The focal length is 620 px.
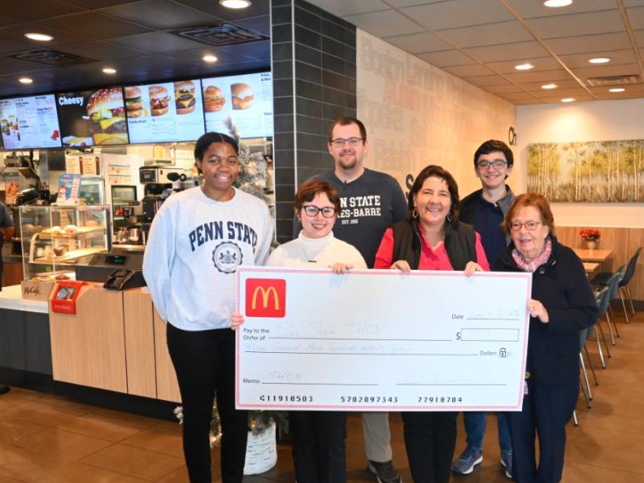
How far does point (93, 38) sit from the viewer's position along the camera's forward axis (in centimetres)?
542

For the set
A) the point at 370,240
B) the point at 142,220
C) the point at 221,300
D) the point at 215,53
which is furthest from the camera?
the point at 142,220

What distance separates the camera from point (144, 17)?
4.81 meters

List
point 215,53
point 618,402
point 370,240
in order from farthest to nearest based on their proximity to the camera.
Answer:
point 215,53
point 618,402
point 370,240

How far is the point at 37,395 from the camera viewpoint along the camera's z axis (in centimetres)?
491

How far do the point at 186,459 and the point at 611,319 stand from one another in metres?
6.66

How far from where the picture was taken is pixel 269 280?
2.59 m

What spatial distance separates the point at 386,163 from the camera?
5.41 metres

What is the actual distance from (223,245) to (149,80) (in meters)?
5.06

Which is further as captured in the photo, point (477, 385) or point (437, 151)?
point (437, 151)

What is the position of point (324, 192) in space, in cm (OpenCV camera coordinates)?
(1, -21, 266)

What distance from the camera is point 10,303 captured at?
5.02 meters

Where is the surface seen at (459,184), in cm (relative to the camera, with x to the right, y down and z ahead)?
(160, -66, 723)

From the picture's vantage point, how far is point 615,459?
3.62m

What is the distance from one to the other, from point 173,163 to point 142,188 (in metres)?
0.55

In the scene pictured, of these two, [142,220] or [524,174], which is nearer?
[142,220]

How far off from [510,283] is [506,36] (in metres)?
3.26

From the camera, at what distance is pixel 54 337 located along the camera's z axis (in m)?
4.68

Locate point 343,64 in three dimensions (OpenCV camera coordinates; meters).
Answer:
(0.16, -1.33, 4.75)

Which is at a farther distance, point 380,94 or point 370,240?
point 380,94

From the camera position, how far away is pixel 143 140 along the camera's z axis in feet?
23.4

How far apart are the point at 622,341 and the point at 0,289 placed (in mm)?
6094

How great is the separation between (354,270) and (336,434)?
2.37 ft
